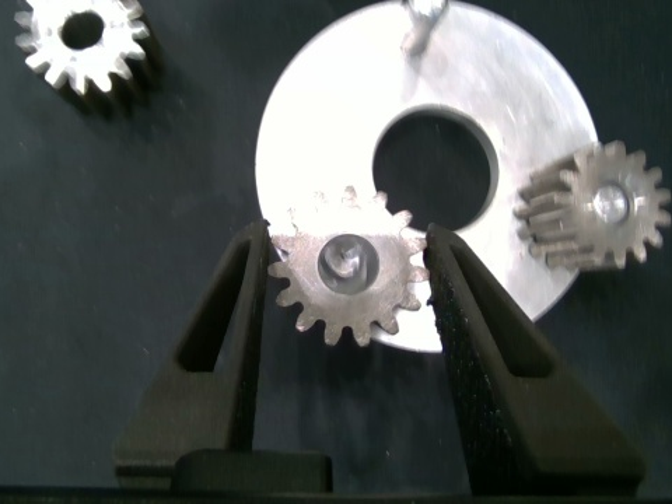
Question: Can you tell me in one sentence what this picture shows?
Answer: A dark two-fingered gripper has a toothed metal gear between its fingers, above a round metal plate with a hole in it, with two more gears nearby on a dark surface.

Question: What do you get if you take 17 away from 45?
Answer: Taking 17 away from 45 leaves 28.

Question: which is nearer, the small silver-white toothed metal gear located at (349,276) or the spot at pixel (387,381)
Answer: small silver-white toothed metal gear located at (349,276)

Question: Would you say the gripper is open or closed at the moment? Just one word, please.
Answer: Open

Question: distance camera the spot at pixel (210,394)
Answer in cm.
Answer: 7.1

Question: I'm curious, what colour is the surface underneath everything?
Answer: The surface is a very dark, nearly black colour.

